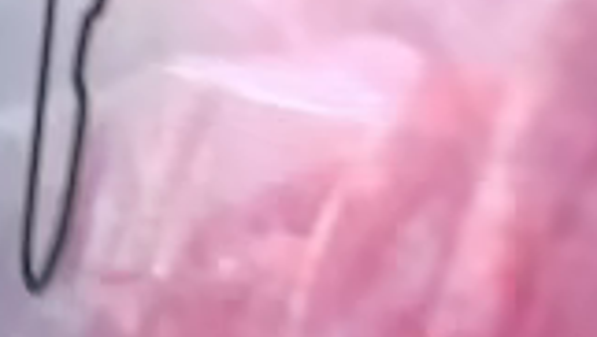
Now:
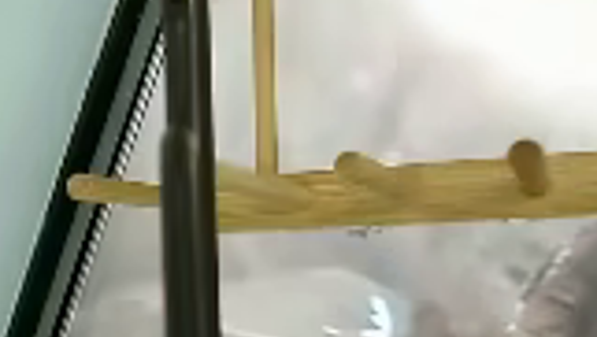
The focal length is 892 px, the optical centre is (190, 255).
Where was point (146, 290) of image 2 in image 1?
[17, 49]
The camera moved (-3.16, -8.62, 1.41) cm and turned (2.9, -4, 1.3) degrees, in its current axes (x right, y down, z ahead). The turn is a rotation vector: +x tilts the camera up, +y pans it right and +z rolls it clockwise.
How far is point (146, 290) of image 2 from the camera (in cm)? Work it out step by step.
In image 1: (17, 49)
Lens distortion: small
Corrected for the turn = (17, 49) rotated by (-2.9, 4, -1.3) degrees = (78, 101)
Disparity in y = 101 - 290 = -189 px
Pixels from centre = 101 - 255 = -154 px
Depth = (focal length · move down - pixels from centre · move ahead) / disparity = (892 · (-8.62) - (-154) · 1.41) / (-189) = (-7689.04 - (-217.14)) / (-189) = -7471.9 / (-189) = 39.5 cm
